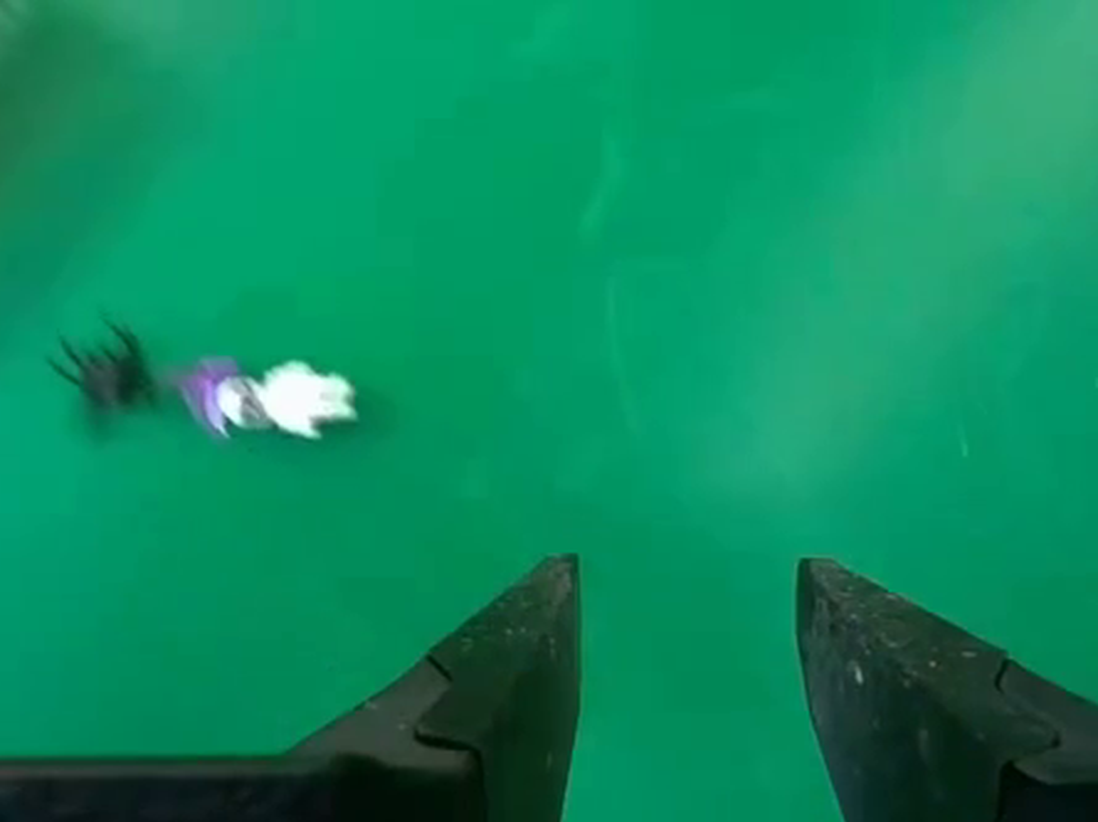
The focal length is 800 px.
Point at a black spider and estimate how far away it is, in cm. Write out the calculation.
Location: (109, 373)
Edge pixels: (76, 386), (144, 356)
Size in the image = √((144 - 76)² + (386 - 356)²) = 74 px
Real size ≈ 2.1 cm
Distance from the camera = focal length × real size / size in the image = 800 × 2.1 / 74 = 22.7 cm
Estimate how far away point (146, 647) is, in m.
0.23
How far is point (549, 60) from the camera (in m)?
0.25
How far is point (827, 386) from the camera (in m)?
0.25
